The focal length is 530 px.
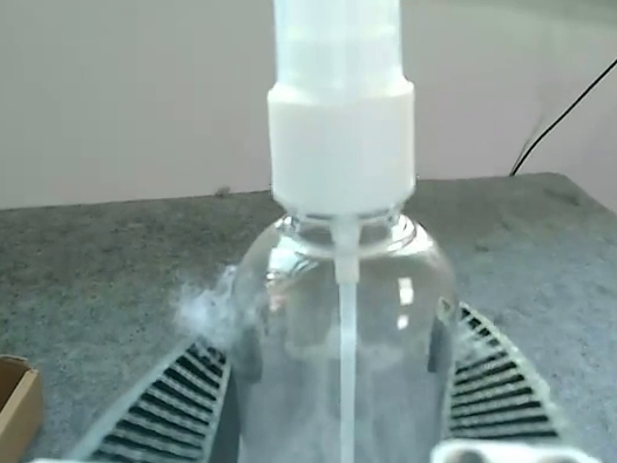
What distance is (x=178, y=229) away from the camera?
0.45 m

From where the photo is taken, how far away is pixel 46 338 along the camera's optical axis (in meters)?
0.32

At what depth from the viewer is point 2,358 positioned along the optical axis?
0.26 meters

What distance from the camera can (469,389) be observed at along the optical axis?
9.2 centimetres

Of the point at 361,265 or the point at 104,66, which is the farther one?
the point at 104,66

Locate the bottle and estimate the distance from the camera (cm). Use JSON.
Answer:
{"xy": [336, 291], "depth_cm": 8.8}

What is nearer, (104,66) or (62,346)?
(62,346)

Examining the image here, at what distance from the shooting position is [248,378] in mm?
101

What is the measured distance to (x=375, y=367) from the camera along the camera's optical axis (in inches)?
3.63

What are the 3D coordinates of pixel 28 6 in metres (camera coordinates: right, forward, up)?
(-0.185, 0.349, 0.149)

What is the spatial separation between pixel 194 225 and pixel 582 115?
49.2 centimetres

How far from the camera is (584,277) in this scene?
502 mm

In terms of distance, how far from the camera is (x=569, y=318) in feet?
1.45

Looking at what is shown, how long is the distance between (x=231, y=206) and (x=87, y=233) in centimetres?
12.8

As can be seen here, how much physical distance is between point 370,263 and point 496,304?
15.10 inches

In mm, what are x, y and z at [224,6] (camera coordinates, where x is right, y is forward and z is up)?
(-64, 405, 172)

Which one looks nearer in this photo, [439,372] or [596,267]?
[439,372]

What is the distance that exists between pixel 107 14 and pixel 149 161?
11.8cm
